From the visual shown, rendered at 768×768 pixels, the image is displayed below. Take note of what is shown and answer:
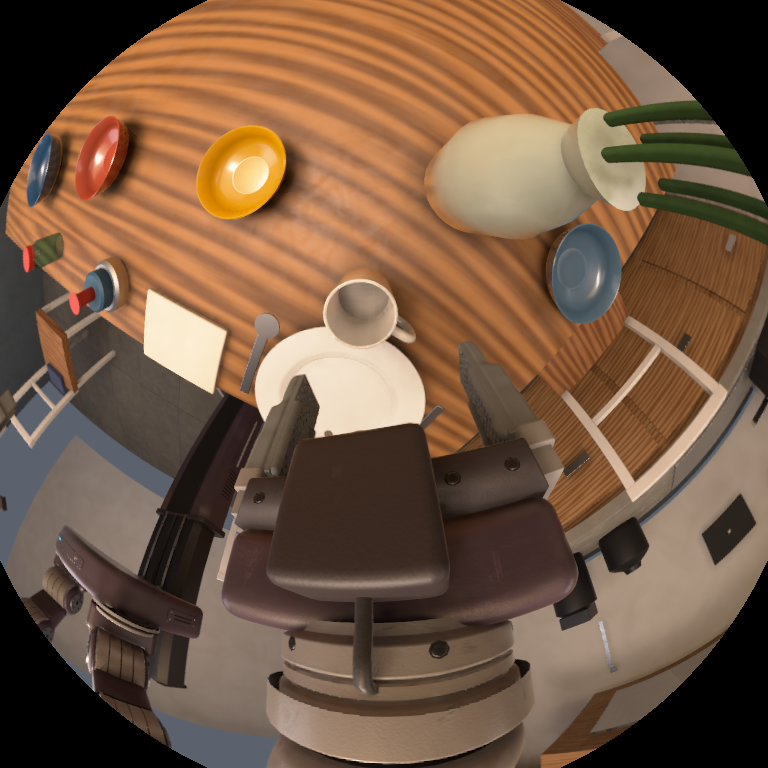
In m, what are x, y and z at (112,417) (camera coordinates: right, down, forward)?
(-2.682, 0.331, 1.465)

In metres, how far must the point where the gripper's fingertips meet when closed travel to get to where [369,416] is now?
0.284

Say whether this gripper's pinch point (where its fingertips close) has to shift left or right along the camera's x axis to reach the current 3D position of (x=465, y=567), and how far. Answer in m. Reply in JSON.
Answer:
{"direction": "right", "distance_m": 0.018}

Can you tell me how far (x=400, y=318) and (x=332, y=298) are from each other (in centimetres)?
9.2

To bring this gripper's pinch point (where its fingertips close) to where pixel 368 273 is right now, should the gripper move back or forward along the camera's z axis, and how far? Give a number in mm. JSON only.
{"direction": "forward", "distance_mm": 106}

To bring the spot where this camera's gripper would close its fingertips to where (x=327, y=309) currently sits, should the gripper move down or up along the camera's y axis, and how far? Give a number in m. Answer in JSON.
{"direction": "up", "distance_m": 0.072}

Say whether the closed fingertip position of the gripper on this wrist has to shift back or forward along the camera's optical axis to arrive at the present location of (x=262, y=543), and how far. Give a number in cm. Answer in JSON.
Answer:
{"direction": "back", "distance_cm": 10.2}

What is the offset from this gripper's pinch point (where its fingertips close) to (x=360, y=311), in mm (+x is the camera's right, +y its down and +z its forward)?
(-31, -92, 169)

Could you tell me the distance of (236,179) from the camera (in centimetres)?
20.8

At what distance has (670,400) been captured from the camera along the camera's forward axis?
55.7cm

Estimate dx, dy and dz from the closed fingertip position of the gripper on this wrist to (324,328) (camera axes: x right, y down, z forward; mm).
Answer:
(-78, -68, 164)

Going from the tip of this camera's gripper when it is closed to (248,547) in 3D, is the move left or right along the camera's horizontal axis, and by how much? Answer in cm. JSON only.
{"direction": "left", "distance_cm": 3.9}

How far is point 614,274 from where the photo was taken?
25.1 centimetres

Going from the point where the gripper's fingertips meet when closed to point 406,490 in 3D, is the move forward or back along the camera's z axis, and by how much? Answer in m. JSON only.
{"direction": "back", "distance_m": 0.116}

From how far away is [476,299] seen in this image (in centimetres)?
32.6

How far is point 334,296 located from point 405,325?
95mm

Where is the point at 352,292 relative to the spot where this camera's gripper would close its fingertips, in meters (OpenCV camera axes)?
(-0.041, -0.113, 0.154)

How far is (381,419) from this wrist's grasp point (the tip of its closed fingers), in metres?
0.288

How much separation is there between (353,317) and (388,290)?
4.01 inches

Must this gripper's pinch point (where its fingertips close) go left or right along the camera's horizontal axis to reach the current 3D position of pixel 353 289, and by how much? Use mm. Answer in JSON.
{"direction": "left", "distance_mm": 39}
